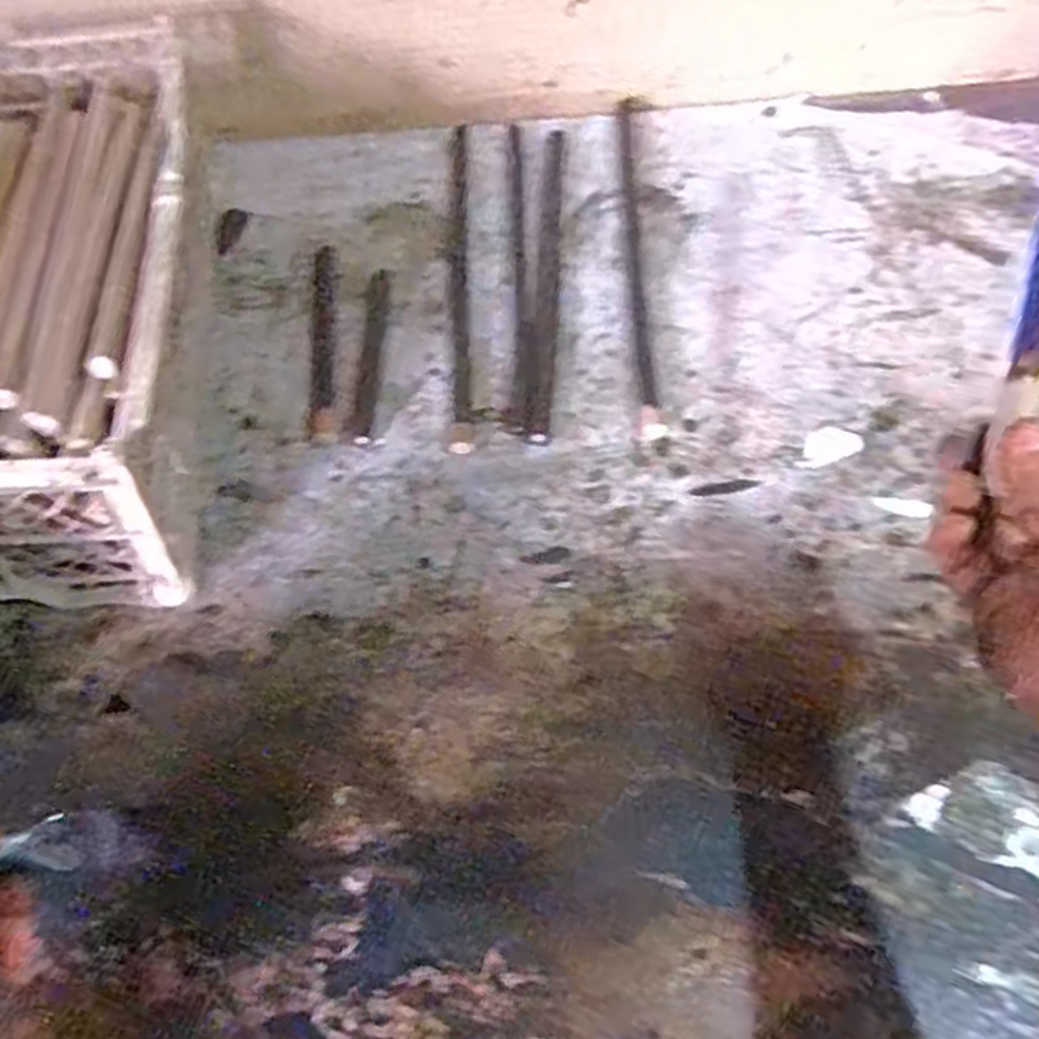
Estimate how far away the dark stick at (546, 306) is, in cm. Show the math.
Edges: (557, 130), (538, 442)
Actual size ≈ 23.9 cm
Size in pixels = √((557 - 538)² + (442 - 130)²) = 313 px
Focal length ≈ 890 px
Distance = focal length × actual size / size in pixels = 890 × 23.9 / 313 = 68.0 cm
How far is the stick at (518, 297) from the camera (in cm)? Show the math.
Edges: (516, 123), (518, 435)
Actual size ≈ 24.0 cm
Size in pixels = √((518 - 516)² + (435 - 123)²) = 312 px
Distance = focal length × actual size / size in pixels = 890 × 24.0 / 312 = 68.5 cm
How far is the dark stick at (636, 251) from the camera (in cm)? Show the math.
Edges: (623, 100), (653, 444)
Actual size ≈ 26.2 cm
Size in pixels = √((653 - 623)² + (444 - 100)²) = 345 px
Distance = focal length × actual size / size in pixels = 890 × 26.2 / 345 = 67.6 cm
